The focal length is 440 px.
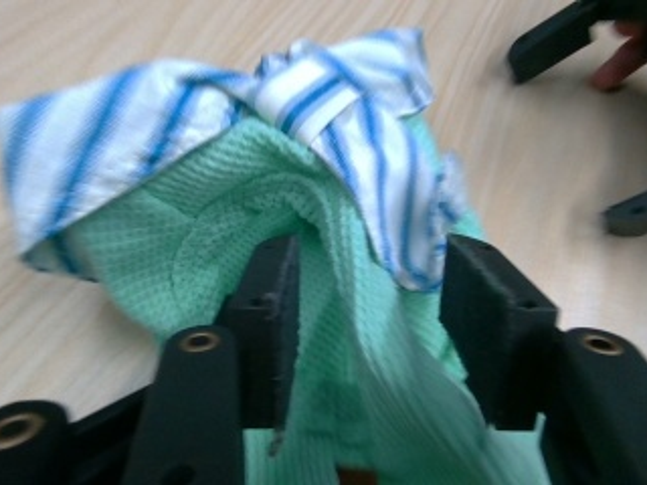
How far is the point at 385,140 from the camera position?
10.5 cm

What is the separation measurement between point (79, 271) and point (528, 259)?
0.155 m

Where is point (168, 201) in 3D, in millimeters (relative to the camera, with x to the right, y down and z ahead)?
(-35, -9, 101)

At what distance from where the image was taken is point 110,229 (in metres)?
0.109

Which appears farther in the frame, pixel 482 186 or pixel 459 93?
pixel 459 93

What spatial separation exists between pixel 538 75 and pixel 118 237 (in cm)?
23.3

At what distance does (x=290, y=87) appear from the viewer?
0.344 feet

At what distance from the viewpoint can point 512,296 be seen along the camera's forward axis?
0.071 metres

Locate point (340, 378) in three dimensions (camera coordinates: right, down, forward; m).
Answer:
(0.004, 0.035, 0.112)

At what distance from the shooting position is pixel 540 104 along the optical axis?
225 mm

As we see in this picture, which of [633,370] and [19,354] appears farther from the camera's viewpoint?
[19,354]

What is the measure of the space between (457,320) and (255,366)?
43mm

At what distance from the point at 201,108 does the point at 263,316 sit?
0.068 m

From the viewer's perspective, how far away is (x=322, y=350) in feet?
0.380

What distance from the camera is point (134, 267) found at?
4.03 inches

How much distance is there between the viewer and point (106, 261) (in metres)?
0.099

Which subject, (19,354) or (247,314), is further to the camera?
(19,354)
